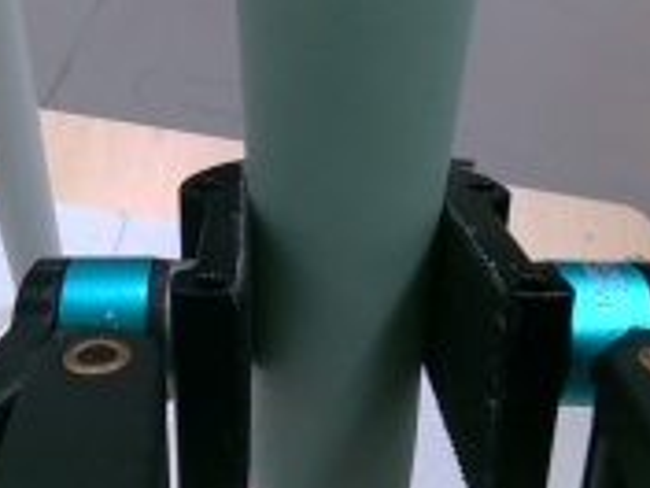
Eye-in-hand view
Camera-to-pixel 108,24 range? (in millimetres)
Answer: 1597mm
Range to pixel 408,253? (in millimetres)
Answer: 92mm
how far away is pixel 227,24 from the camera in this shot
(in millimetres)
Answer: 1651mm
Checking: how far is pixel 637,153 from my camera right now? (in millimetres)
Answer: 1577mm
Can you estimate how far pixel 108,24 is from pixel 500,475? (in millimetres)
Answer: 1652mm
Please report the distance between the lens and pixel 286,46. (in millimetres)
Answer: 79mm
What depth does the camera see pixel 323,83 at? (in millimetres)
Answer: 79mm
